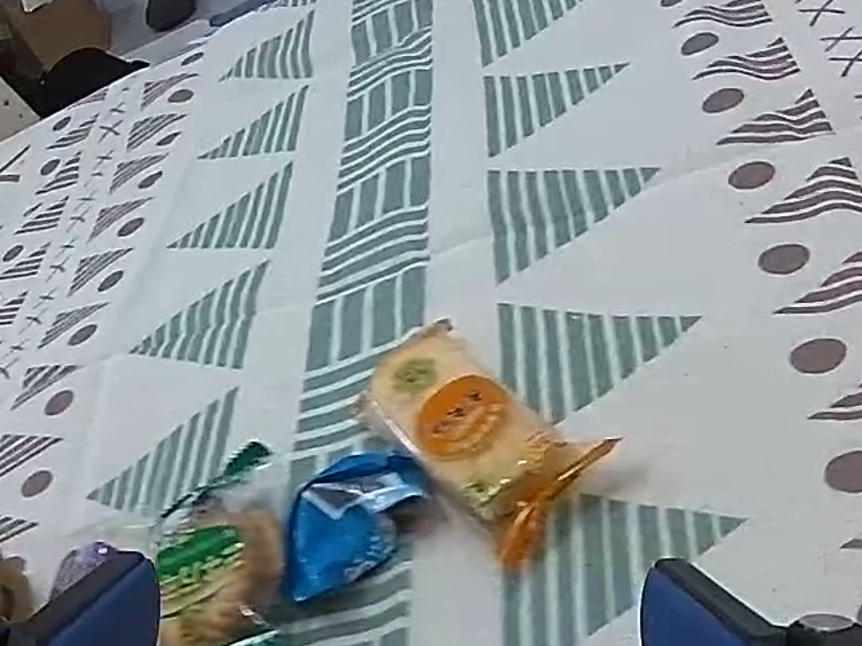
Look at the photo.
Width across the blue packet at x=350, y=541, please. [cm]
Looks like 4.8 centimeters.
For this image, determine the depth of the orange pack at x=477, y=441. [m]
It's roughly 0.292 meters from the lens.
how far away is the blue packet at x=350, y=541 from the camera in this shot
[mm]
Looks like 299 millimeters.
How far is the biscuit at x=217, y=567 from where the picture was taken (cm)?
30.0 centimeters, roughly.
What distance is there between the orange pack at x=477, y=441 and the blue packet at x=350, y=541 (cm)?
That's roughly 5.0 centimeters.
